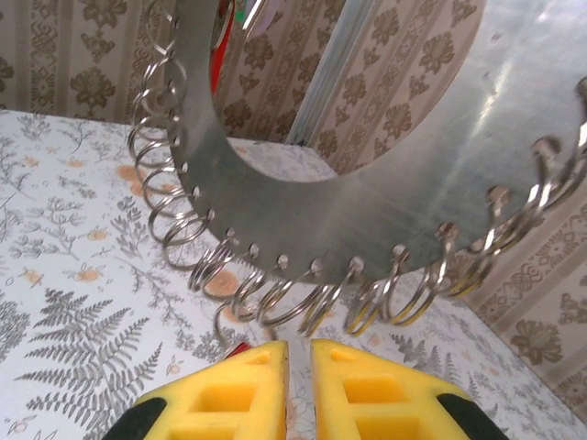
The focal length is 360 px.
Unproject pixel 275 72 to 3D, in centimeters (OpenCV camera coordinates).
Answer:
(-4.4, -31.7, 77.1)

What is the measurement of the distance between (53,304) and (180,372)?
123 mm

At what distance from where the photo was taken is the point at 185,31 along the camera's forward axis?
0.418 ft

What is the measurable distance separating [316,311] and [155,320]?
0.920 feet

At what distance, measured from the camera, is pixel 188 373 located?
30.4cm

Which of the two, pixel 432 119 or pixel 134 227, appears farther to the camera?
pixel 134 227

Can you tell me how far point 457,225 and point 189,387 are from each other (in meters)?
0.06

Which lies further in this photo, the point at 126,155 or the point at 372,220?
the point at 126,155

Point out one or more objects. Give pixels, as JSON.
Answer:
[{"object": "keyring", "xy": [385, 165]}, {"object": "red key", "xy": [234, 350]}]

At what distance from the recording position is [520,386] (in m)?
0.47

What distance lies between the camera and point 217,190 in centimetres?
11.7

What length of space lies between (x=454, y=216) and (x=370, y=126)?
28.62 inches

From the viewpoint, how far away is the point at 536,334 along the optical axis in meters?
0.53

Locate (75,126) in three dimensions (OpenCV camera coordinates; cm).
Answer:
(-32.8, -13.8, 52.8)

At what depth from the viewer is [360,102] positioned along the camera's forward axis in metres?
0.78

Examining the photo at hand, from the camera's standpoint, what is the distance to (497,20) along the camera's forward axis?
6.8cm

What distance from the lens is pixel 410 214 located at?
0.08 meters

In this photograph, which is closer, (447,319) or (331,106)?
(447,319)
